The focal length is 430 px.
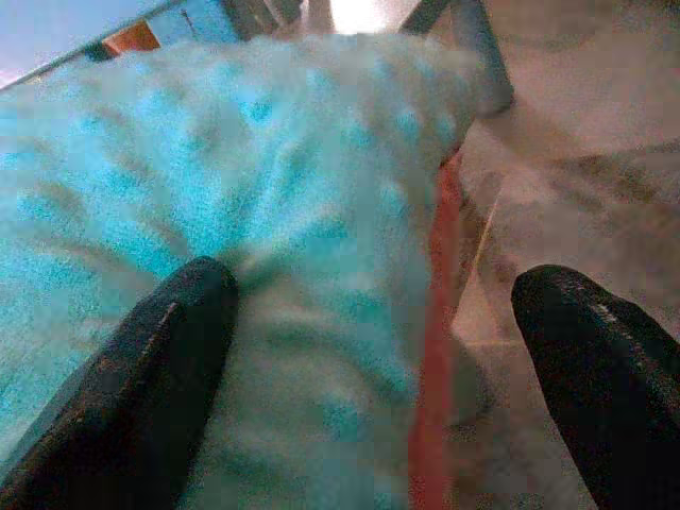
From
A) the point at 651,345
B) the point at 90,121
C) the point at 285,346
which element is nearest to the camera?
the point at 651,345

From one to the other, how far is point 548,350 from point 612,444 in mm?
22

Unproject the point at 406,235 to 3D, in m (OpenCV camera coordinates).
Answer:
(0.017, -0.004, 0.112)

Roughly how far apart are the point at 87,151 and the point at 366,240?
0.259 ft

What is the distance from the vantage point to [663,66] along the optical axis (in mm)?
786

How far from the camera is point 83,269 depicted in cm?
9.6

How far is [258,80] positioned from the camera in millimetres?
139

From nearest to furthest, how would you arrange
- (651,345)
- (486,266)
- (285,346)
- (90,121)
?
(651,345)
(285,346)
(90,121)
(486,266)

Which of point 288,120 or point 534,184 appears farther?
point 534,184

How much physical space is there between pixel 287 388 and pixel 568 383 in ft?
0.177

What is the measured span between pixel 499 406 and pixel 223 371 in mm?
469

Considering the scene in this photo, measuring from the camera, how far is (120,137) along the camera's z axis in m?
0.121

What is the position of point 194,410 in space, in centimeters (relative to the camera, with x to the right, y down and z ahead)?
(-2.6, 2.8, 7.7)

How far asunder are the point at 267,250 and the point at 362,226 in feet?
0.079

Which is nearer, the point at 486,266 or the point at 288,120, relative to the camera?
the point at 288,120

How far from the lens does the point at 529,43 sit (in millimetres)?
969

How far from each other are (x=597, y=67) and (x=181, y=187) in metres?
0.960

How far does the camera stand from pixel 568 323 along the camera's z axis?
81mm

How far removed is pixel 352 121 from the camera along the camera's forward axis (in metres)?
0.125

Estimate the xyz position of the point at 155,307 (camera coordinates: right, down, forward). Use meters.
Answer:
(-0.031, 0.010, 0.074)

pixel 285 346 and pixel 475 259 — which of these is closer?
pixel 285 346

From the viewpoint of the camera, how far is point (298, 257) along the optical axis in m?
0.104

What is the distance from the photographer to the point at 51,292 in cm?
9.0
